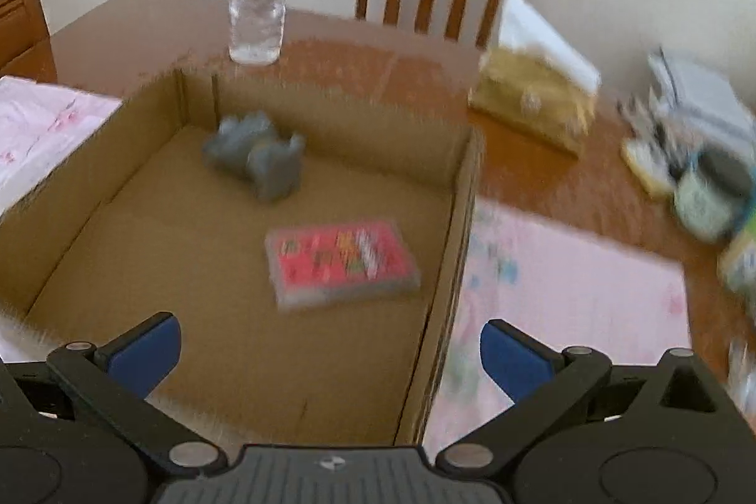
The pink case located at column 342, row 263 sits 282 millimeters from the camera.
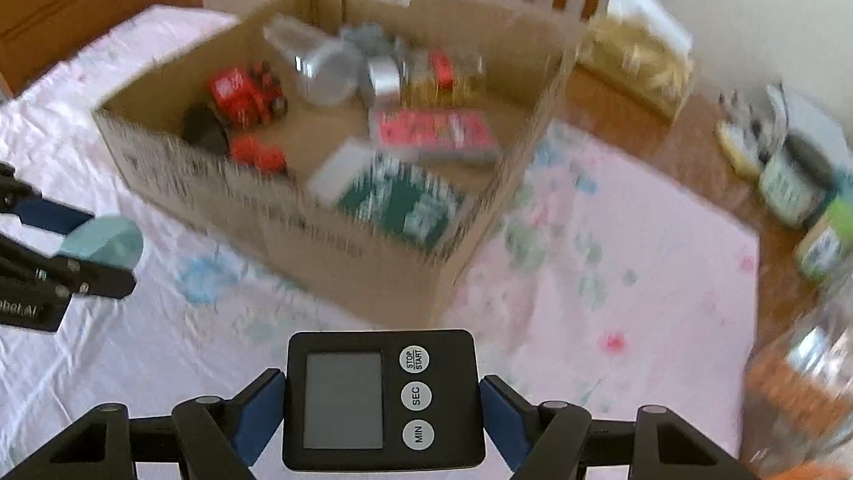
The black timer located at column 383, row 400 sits 125 millimeters from the camera.
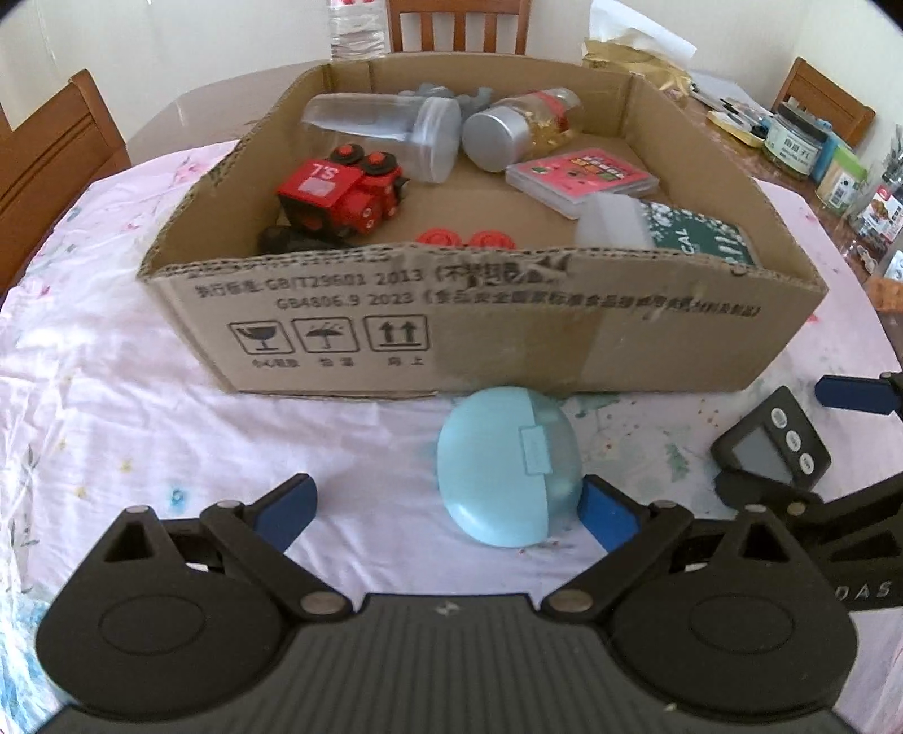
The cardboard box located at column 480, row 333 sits 133 millimeters from the camera.
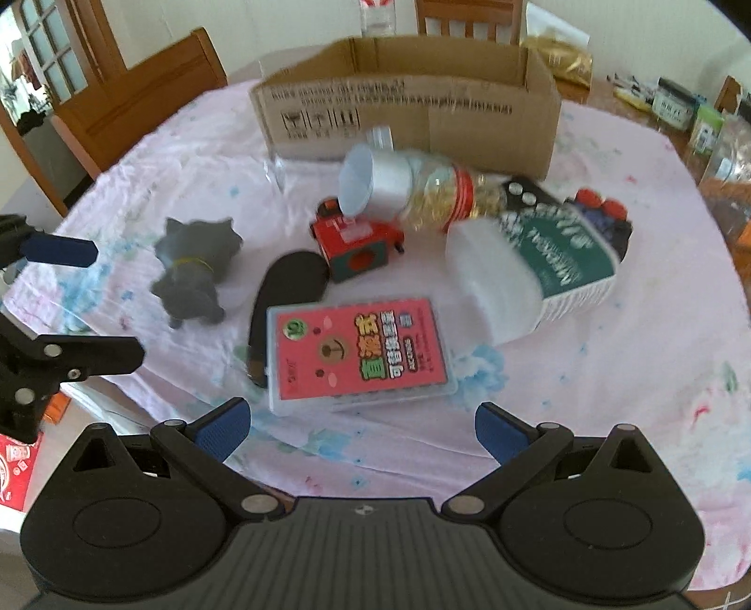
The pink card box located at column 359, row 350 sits 164 millimeters from the camera.
